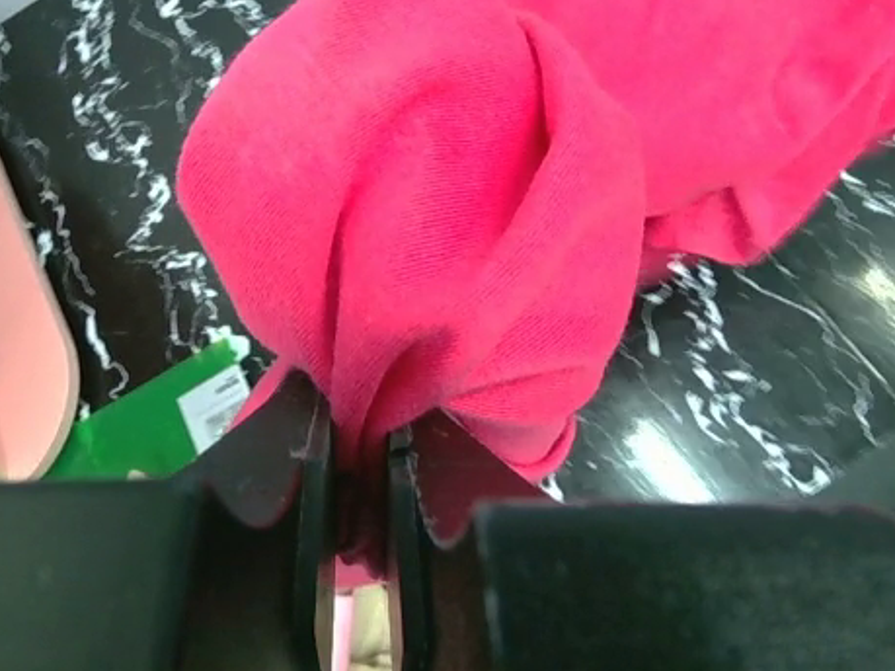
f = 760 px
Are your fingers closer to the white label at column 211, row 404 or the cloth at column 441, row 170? The cloth
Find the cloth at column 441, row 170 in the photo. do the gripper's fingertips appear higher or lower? Lower
